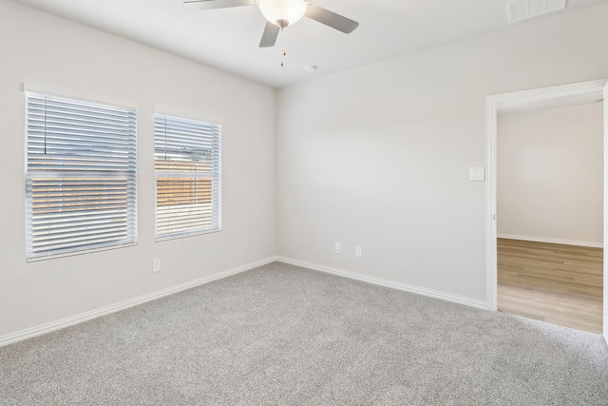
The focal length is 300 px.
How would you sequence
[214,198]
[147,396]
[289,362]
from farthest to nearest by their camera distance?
[214,198] > [289,362] > [147,396]

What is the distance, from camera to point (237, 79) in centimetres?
397

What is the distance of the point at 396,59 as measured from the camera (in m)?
3.36

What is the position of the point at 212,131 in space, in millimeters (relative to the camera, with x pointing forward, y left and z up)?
(3740, 1126, 875)

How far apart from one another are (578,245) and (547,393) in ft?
17.3

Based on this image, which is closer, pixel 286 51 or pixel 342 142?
pixel 286 51

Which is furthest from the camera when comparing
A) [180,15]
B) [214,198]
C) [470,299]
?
[214,198]

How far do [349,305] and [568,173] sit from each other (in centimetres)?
541

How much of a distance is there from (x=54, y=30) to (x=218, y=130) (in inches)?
67.4

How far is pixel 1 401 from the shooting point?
5.50 feet

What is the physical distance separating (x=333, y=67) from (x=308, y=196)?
1.67 meters

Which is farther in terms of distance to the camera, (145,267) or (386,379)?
(145,267)

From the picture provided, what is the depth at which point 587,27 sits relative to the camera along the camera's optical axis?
7.88ft

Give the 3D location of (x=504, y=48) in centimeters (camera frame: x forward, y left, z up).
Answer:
(273, -180, 139)

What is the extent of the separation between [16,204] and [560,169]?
7.82m

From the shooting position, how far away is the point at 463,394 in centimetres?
174

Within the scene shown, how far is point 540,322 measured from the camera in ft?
8.56

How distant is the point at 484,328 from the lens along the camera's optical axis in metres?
2.52

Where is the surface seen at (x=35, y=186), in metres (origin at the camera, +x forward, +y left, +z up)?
(2.45, 2.16, 0.13)

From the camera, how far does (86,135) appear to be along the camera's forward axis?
2.71 metres

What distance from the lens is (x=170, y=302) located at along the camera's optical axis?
308 cm

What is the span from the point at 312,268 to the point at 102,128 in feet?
9.52

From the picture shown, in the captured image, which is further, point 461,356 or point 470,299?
point 470,299
